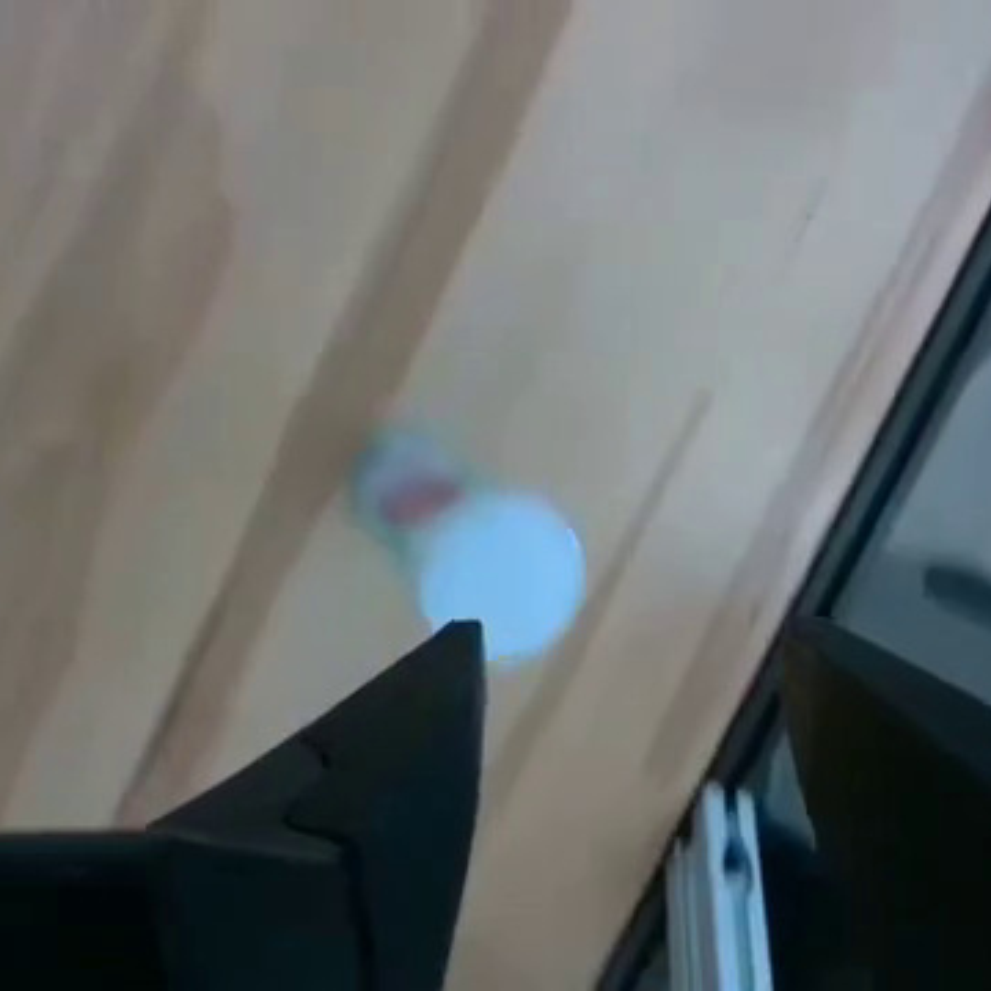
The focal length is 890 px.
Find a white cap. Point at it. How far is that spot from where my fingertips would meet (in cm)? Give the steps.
Where the fingertips would meet: at (633, 660), depth: about 11.0 cm
White cap: at (502, 554), depth: about 13.7 cm
Ahead = object depth - fingertip depth = 13.7 - 11.0 = 2.7 cm
Right of the fingertips: about -1.8 cm
Down from the fingertips: about -1.1 cm
Distance = sqrt(ahead^2 + right^2 + down^2) = sqrt(2.7^2 + (-1.8)^2 + (-1.1)^2) = 3.4 cm
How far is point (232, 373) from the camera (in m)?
0.171
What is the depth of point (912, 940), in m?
0.076
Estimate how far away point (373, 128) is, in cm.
16.9
